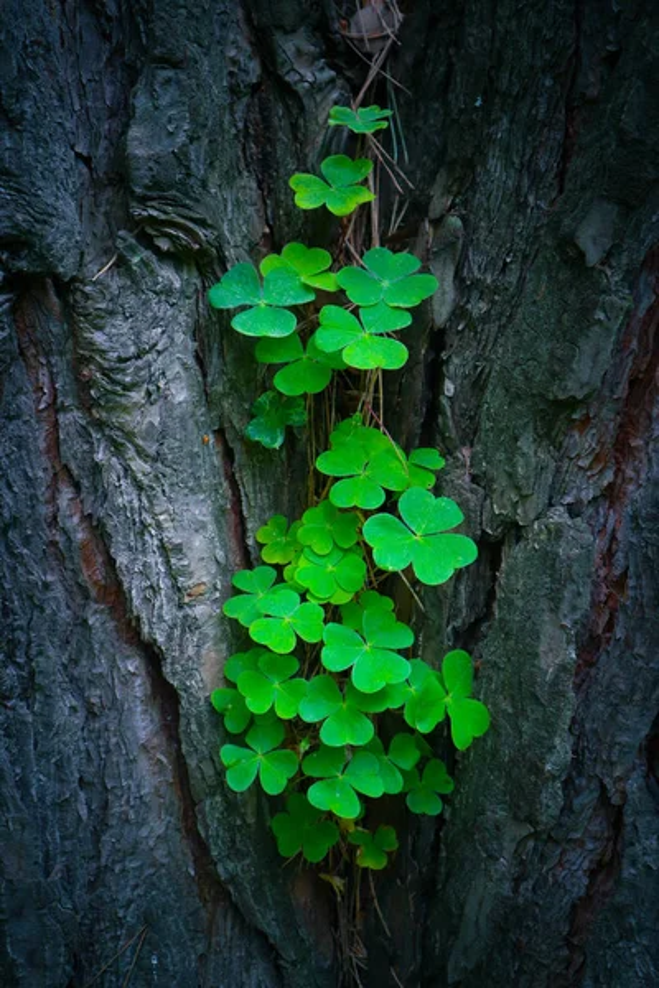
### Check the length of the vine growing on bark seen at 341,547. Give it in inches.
10.3 inches.

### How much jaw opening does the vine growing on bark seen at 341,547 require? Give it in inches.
Somewhere near 3.3 inches.

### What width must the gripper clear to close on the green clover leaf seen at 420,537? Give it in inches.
About 1.5 inches across.

